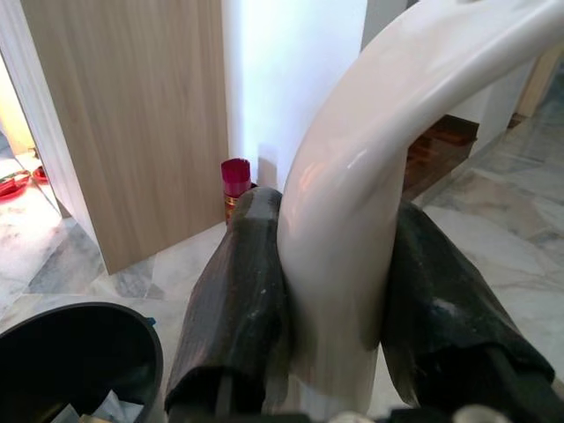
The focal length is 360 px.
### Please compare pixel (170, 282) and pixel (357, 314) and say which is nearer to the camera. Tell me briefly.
Pixel (357, 314) is in front.

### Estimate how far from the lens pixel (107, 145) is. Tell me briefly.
It's 87.5 centimeters away.

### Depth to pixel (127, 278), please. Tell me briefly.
It's 101.5 centimeters away.

